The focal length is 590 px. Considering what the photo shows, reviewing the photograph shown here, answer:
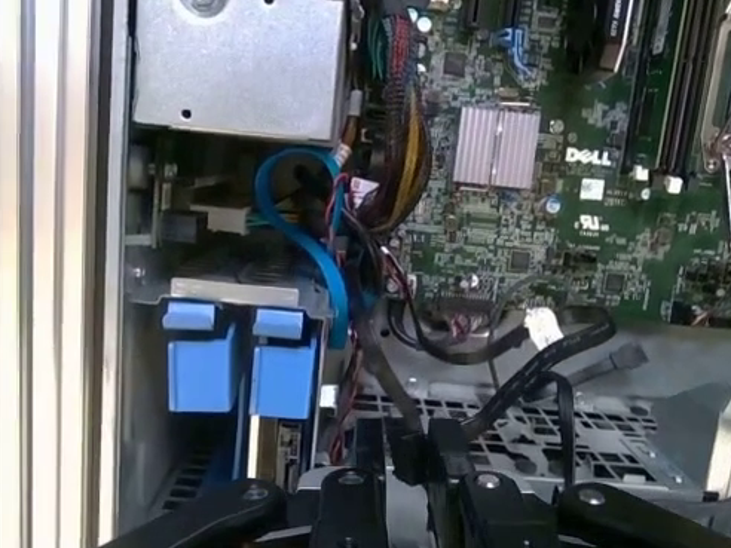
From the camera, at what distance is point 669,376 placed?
36.6 cm

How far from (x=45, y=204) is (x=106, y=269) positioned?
0.197m

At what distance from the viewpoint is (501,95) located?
1.047 feet

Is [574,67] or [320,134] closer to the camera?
[320,134]

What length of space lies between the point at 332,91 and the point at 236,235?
3.90 inches

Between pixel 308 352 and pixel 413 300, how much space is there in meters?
0.145

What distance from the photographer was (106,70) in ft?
0.569

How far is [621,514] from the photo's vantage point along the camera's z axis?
3.91 inches

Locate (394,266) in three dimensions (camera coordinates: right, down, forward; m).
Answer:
(0.016, -0.004, 0.336)

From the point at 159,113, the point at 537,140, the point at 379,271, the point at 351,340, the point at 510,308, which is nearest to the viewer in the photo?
the point at 159,113

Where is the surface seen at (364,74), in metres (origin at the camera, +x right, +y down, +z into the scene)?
(0.000, -0.106, 0.309)

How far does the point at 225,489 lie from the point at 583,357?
29.5 centimetres

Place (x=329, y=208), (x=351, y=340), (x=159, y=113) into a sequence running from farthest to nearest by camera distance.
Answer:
(x=351, y=340) → (x=329, y=208) → (x=159, y=113)

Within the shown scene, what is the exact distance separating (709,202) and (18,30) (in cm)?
40.7

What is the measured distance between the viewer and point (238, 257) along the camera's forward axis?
0.241 meters

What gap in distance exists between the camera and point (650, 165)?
30.4 cm

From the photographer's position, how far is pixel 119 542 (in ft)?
0.302

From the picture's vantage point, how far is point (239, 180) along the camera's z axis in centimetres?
28.3

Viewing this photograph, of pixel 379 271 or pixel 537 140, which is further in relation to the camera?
pixel 537 140

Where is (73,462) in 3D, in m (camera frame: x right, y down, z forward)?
(-0.191, 0.123, 0.381)

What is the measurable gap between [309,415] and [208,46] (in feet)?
0.424

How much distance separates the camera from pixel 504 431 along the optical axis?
12.84 inches

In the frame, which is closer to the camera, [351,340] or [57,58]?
[351,340]
